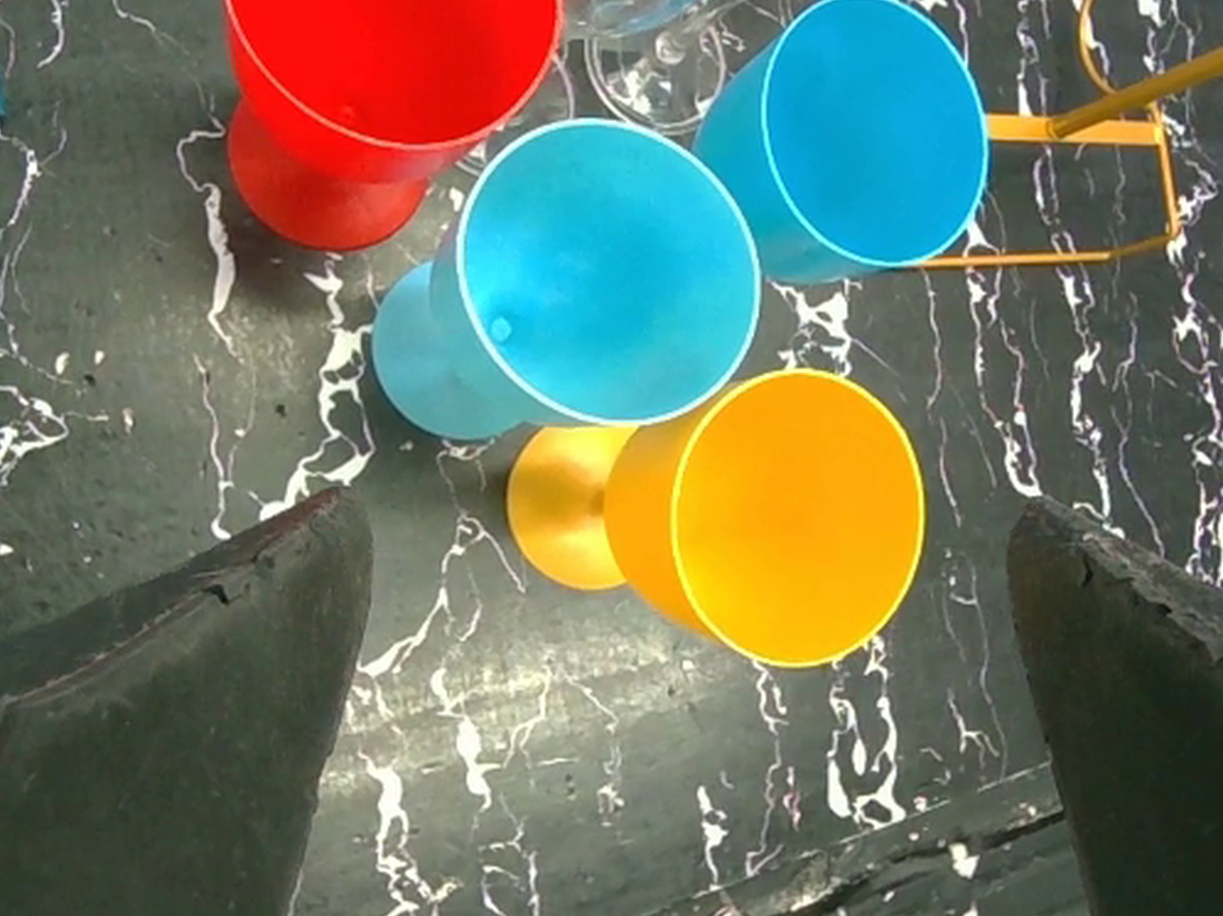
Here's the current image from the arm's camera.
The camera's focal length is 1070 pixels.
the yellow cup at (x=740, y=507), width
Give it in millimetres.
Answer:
Probably around 74 mm.
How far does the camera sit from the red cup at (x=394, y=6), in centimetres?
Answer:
It's 32 cm away.
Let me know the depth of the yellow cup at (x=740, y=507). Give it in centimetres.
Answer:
36 cm.
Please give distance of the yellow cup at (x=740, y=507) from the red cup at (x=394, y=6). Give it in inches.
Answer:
I get 8 in.
